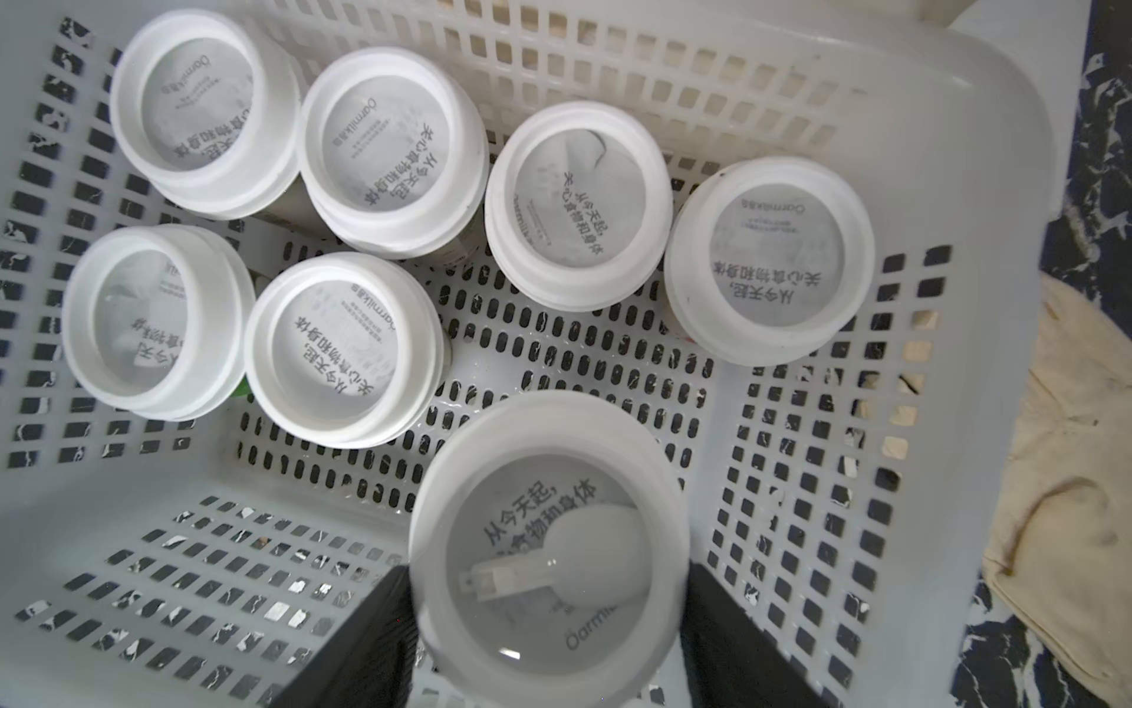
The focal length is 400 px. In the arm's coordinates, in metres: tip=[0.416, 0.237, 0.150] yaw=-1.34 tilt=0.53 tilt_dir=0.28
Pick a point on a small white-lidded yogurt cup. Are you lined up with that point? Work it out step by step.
Small white-lidded yogurt cup: at (159, 296)
Where the gripper would land: (550, 584)
Gap right in the picture ≈ -0.157 m
Gap up in the picture ≈ 0.077 m
Picture right, in the arm's axes = (cos(yaw), sin(yaw)) = (cos(-1.34), sin(-1.34)) = (0.229, -0.973)
Picture up, in the arm's axes = (-sin(yaw), cos(yaw)) = (0.973, 0.229)
Move = gap right · picture right + gap up · picture up = -0.157 · (0.229, -0.973) + 0.077 · (0.973, 0.229) = (0.039, 0.170) m
Target = tip + move = (0.416, 0.237) + (0.039, 0.170) = (0.455, 0.407) m
Distance to move = √(0.039² + 0.170²) = 0.174 m
Lined up (within 0.02 m)? 0.174 ≥ 0.02, so no
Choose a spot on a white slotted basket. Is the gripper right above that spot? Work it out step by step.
White slotted basket: at (183, 534)
Where the gripper would land: (550, 584)
Gap right in the picture ≈ -0.175 m
Gap up in the picture ≈ -0.022 m (as if seen from straight overhead; perspective puts the point's pixel above the landing spot)
Picture right, in the arm's axes = (cos(yaw), sin(yaw)) = (cos(-1.34), sin(-1.34)) = (0.229, -0.973)
Picture up, in the arm's axes = (-sin(yaw), cos(yaw)) = (0.973, 0.229)
Move = gap right · picture right + gap up · picture up = -0.175 · (0.229, -0.973) + (-0.022) · (0.973, 0.229) = (-0.061, 0.165) m
Target = tip + move = (0.416, 0.237) + (-0.061, 0.165) = (0.355, 0.402) m
Distance to move = √((-0.061)² + 0.165²) = 0.176 m
Lined up (within 0.02 m)? 0.176 ≥ 0.02, so no
